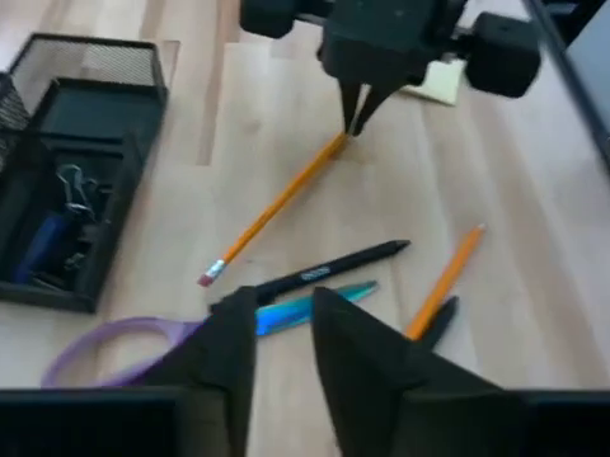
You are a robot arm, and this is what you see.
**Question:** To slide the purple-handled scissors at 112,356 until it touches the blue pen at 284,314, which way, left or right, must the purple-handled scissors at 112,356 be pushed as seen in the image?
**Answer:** Right.

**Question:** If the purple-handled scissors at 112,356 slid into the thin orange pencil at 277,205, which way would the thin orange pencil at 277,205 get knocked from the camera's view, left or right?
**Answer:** Right.

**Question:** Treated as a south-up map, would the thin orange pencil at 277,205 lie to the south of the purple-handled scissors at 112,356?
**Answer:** Yes.

